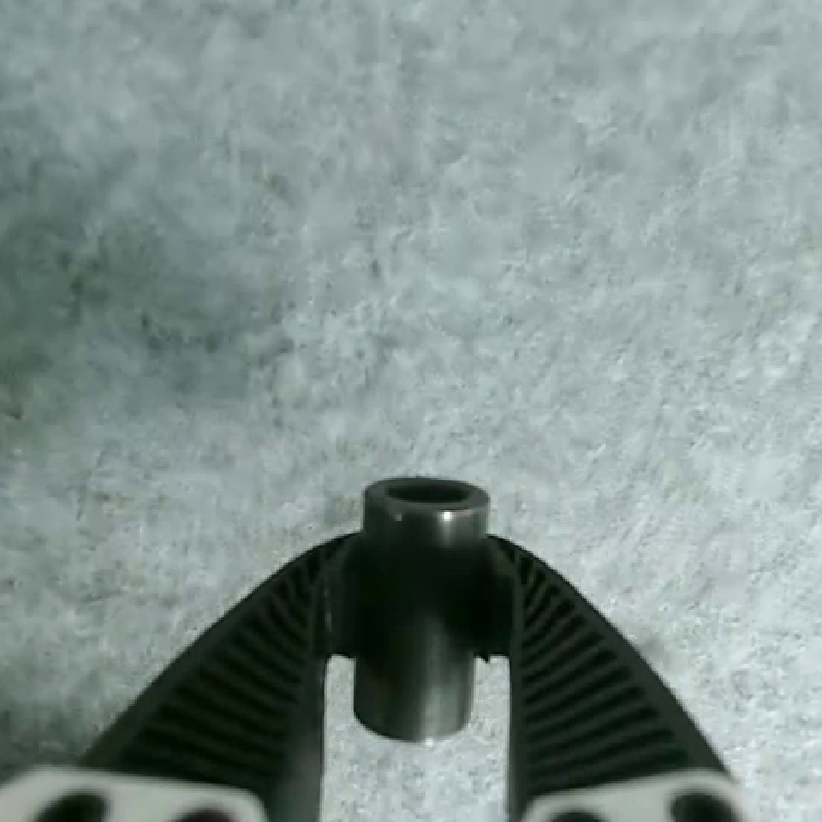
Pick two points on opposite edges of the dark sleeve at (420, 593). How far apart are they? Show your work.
Real size ≈ 4.1 cm
Opposite edges: (420, 478), (420, 740)
Size in pixels = 740 − 478 = 262 px
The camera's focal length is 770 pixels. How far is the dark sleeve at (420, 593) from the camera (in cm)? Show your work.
Distance from the camera = focal length × real size ÷ size in pixels = 770 × 4.1 ÷ 262 = 12.0 cm
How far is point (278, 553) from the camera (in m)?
0.196
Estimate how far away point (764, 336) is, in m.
0.209
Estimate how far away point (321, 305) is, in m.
0.189
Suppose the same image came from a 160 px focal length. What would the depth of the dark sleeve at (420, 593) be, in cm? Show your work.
Distance from the camera = focal length × real size ÷ size in pixels = 160 × 4.1 ÷ 262 = 2.5 cm
